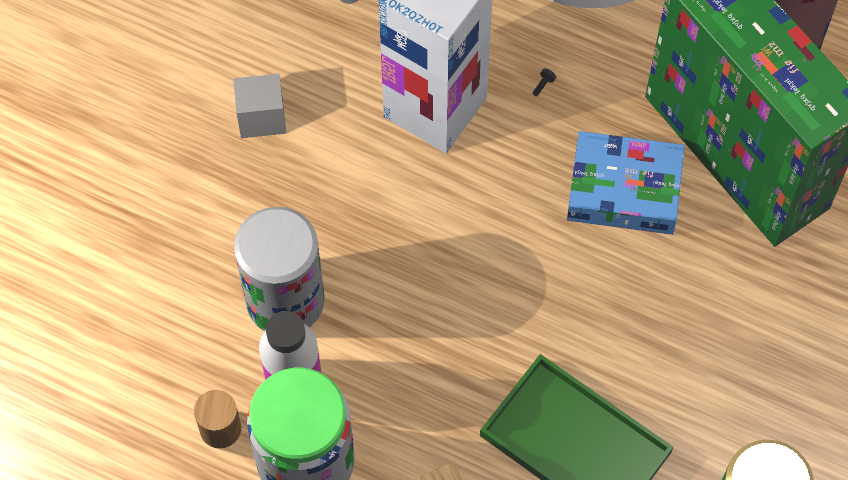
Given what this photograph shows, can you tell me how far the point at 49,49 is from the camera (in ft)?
5.974

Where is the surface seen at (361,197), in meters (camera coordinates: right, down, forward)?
(-0.054, -0.037, 1.761)

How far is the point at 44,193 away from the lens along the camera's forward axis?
1763 mm

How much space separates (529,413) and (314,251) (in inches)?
8.99

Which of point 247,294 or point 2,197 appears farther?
point 2,197

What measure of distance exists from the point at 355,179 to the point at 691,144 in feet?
0.958

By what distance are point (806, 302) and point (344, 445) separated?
42.4 centimetres

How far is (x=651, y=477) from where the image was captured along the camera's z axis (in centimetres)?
164.8

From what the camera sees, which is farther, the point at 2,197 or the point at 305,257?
the point at 2,197

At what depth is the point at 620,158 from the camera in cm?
174.2

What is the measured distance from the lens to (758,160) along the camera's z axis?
5.472ft

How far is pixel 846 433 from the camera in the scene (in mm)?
1674

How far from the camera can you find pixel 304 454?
154.0cm

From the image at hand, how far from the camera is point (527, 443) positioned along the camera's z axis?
166.8 centimetres

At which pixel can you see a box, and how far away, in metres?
(626,182), 1.733 metres

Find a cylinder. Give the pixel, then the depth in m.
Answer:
(217, 418), 1.631 m

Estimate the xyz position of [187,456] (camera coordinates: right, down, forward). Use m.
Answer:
(-0.193, 0.176, 1.667)

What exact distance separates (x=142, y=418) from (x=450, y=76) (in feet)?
1.236
